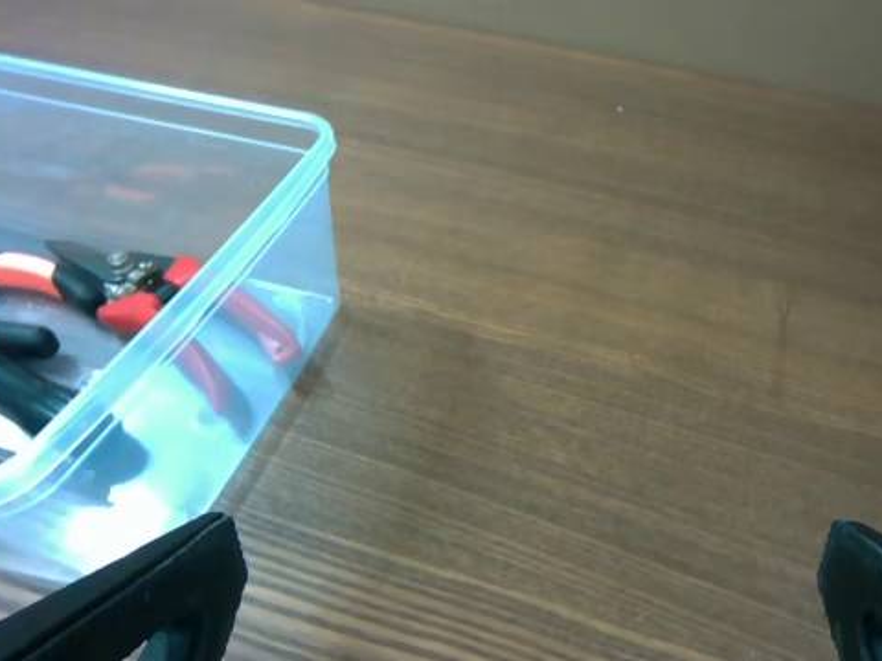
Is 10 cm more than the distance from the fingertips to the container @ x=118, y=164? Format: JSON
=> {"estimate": false}
